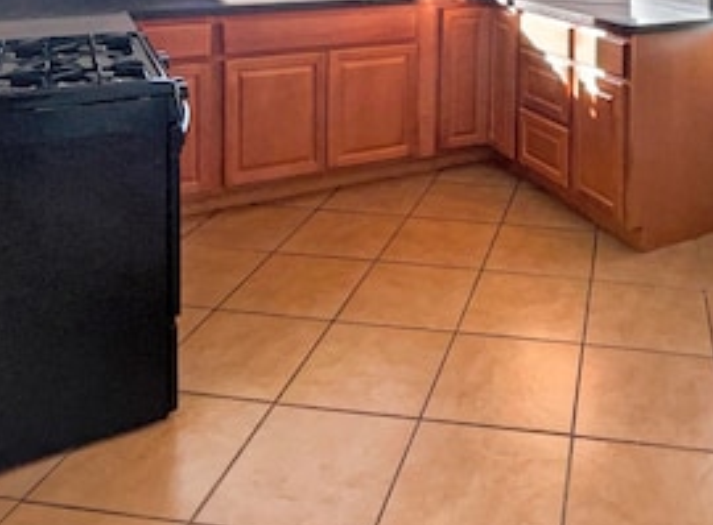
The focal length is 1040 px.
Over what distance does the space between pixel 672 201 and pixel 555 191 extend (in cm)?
65

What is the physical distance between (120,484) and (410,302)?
4.25 ft

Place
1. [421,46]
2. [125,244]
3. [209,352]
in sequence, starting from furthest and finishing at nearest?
[421,46], [209,352], [125,244]

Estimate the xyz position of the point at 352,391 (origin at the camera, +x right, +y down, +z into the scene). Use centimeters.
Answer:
(0, 36, 297)

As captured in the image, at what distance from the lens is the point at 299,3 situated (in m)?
4.47

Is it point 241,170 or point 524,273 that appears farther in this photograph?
point 241,170

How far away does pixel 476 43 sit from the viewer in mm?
4923

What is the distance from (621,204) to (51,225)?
2222 mm

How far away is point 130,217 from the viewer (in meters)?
2.69

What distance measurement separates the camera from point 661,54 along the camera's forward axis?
3.84 m

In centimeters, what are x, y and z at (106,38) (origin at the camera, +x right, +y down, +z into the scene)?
(-73, -67, 321)

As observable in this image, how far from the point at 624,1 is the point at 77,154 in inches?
116

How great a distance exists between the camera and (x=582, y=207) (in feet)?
14.3

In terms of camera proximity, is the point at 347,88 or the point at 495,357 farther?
the point at 347,88

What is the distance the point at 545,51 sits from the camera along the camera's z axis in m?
4.46

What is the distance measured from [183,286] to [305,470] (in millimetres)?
1407

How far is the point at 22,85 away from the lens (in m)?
2.56

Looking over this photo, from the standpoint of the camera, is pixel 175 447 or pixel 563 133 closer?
pixel 175 447

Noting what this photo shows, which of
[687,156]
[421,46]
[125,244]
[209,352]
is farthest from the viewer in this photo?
[421,46]

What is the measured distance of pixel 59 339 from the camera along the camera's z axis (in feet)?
8.74

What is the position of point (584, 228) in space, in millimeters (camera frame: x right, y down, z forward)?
(956, -142, 4272)

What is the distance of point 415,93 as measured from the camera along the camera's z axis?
4842 mm

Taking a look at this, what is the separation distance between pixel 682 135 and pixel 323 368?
5.95ft
